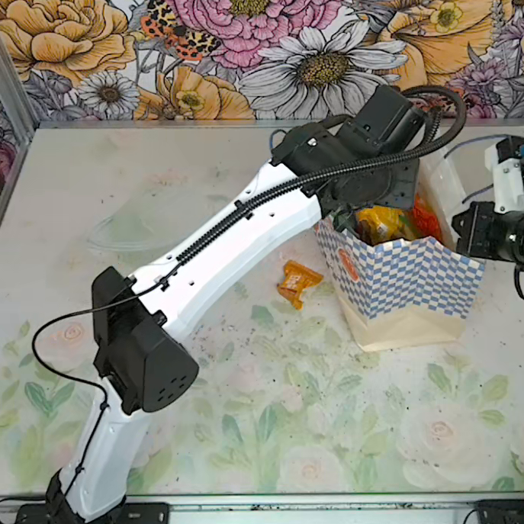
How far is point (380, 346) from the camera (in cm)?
91.6
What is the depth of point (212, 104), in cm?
123.4
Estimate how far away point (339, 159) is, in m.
0.542
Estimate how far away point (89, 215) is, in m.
1.076
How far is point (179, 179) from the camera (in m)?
1.143
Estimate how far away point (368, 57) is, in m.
1.141
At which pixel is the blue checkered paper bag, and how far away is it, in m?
(408, 293), 0.831 m
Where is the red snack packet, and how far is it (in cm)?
(425, 220), 91.8 cm
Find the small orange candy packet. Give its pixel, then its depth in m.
(297, 278), 0.979 m
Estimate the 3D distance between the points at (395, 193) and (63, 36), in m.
0.734
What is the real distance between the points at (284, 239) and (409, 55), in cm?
71.2
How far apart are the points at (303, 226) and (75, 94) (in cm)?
82.7
